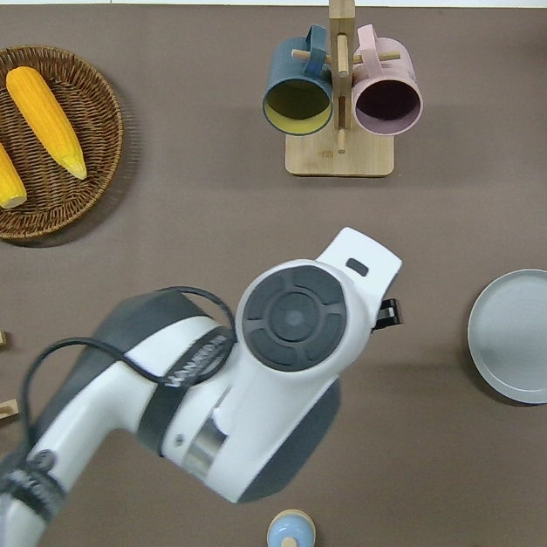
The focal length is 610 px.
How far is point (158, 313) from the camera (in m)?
0.43
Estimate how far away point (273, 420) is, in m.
0.39
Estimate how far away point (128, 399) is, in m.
0.41
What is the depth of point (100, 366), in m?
0.41
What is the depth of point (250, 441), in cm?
39.7
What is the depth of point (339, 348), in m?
0.39
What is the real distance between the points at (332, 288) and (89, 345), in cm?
17.7
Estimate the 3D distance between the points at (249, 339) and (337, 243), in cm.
18.0
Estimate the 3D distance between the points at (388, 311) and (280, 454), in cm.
24.3
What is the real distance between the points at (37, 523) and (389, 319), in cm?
34.9
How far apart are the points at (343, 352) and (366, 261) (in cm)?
15.4
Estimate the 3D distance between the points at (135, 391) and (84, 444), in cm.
4.5
